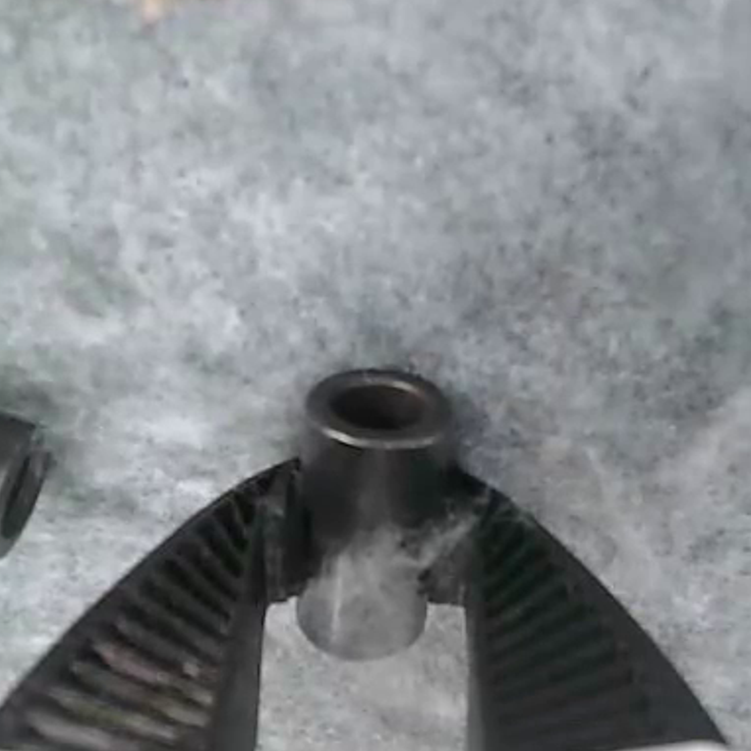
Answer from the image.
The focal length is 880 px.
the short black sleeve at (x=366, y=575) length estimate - 37 millimetres.
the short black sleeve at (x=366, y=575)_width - 21 millimetres.
